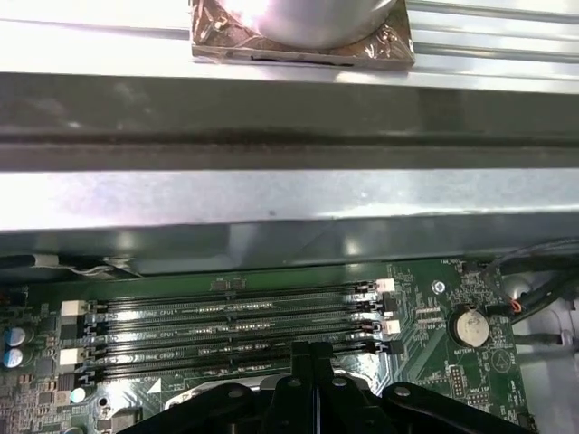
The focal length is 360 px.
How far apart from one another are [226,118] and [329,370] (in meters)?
0.104

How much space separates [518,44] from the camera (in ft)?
0.954

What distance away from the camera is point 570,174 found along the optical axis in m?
0.053

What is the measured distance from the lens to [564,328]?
231 millimetres

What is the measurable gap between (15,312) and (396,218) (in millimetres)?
190

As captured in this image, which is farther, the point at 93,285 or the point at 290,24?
the point at 290,24

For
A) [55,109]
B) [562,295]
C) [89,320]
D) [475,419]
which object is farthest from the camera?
[562,295]

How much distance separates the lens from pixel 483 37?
0.285m

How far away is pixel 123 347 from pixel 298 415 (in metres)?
0.115

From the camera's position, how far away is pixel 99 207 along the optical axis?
0.040m

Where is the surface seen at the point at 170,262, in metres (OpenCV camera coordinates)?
(-0.052, 0.018, 0.158)

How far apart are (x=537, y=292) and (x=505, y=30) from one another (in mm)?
213

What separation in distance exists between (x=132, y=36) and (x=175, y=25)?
3.0cm

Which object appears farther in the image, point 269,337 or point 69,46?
point 69,46

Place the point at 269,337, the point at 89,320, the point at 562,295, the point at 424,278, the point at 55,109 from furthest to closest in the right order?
the point at 562,295 → the point at 424,278 → the point at 269,337 → the point at 89,320 → the point at 55,109

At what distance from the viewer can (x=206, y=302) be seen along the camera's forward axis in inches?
7.12

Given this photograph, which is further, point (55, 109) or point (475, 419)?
point (475, 419)

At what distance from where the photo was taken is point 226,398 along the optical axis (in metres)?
0.098

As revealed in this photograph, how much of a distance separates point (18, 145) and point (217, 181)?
0.88 inches

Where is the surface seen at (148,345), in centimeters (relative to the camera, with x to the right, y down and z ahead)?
(-6.7, 6.0, 17.2)

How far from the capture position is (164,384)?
170 millimetres

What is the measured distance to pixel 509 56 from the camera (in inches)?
11.25

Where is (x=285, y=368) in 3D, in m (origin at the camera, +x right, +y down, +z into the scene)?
(-0.001, 0.074, 0.179)
